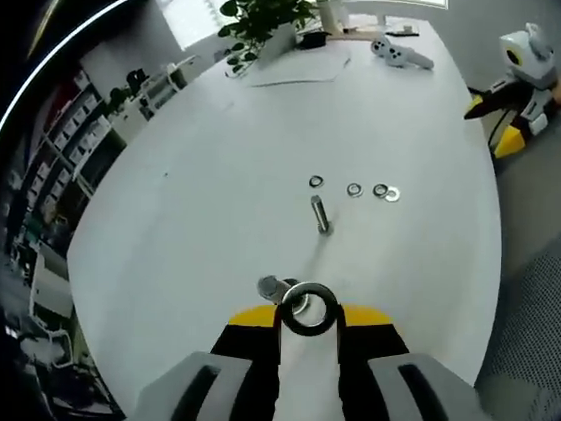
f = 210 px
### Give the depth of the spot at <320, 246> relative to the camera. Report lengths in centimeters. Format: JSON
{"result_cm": 22.3}

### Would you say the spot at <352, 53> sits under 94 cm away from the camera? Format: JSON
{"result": true}

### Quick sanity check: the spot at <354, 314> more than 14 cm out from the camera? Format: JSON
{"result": false}

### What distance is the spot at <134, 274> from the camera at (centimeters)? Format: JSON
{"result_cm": 30.2}

